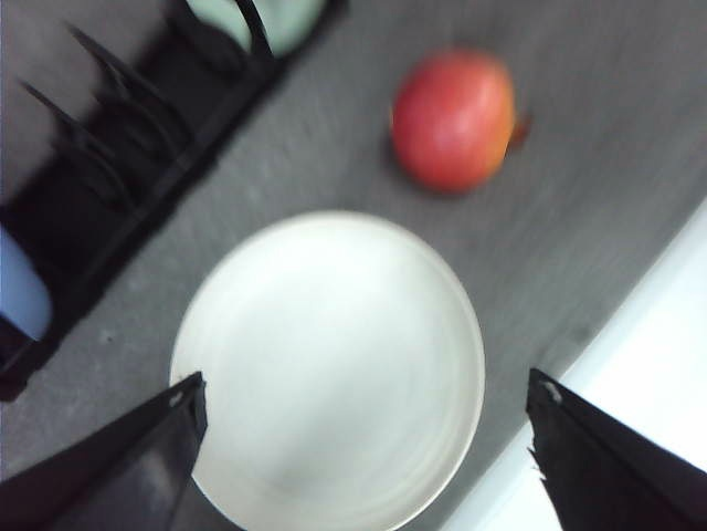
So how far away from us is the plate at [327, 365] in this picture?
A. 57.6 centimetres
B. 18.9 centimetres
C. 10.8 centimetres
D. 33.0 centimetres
D.
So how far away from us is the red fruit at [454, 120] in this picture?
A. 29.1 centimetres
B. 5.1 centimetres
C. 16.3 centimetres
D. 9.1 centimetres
A.
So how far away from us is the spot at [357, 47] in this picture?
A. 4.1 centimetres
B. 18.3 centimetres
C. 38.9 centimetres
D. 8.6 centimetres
C.
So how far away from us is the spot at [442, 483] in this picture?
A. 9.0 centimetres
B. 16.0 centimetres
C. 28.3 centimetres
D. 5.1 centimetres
C.
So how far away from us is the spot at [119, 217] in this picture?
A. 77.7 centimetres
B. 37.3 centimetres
B.
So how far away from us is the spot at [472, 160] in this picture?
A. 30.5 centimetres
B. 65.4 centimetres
A.
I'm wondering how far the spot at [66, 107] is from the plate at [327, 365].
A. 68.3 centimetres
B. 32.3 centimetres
B.
